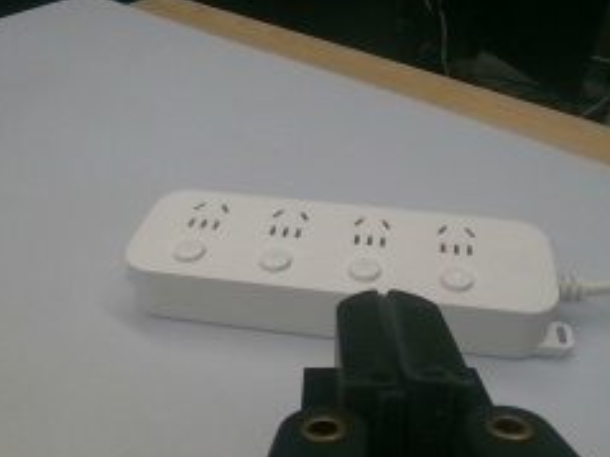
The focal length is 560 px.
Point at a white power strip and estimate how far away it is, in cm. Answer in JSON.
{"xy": [243, 259], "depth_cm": 25.8}
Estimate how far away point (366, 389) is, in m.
0.077
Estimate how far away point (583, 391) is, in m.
0.245
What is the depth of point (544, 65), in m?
1.804
